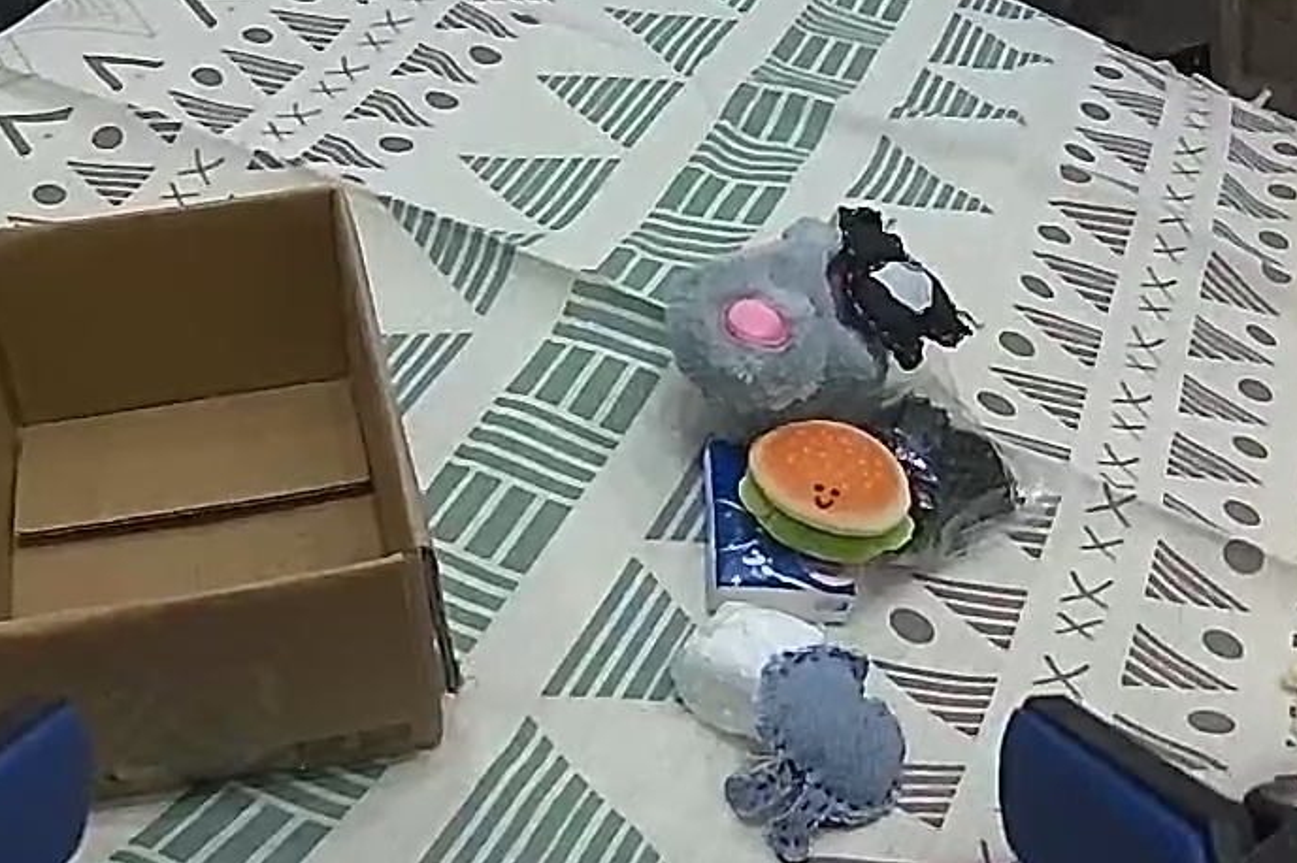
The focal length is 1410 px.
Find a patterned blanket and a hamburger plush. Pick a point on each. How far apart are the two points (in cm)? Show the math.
Patterned blanket: pixel (568, 61), depth ≈ 75.6 cm
Hamburger plush: pixel (826, 490), depth ≈ 47.6 cm
Offset across the image ≈ 22.8 cm
Depth offset = 75.6 − 47.6 = 28.0 cm
Distance = √(offset across the image² + depth offset²) = √(22.8² + 28.0²) = 36.1 cm
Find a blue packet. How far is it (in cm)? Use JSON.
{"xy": [756, 569], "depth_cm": 48.7}
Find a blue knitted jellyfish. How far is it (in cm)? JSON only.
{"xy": [822, 749], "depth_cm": 42.7}
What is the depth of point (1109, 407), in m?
0.592
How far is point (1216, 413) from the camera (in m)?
0.599
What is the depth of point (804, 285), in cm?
50.4
